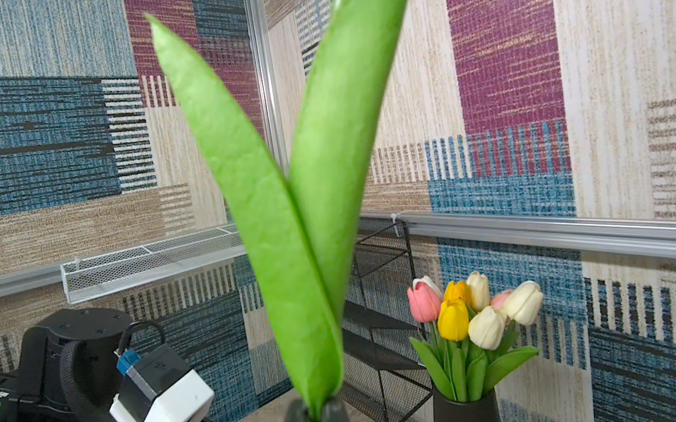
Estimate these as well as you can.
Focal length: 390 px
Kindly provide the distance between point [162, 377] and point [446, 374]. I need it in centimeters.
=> 35.8 cm.
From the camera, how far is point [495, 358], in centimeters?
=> 45.4 cm.
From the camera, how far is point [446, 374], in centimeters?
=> 48.1 cm.
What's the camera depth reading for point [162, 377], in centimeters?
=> 22.4 cm.
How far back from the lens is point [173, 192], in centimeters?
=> 81.4 cm.
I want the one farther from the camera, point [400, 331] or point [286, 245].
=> Point [400, 331].
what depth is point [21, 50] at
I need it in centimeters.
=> 63.6 cm.
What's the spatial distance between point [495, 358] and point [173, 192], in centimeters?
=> 67.2 cm.
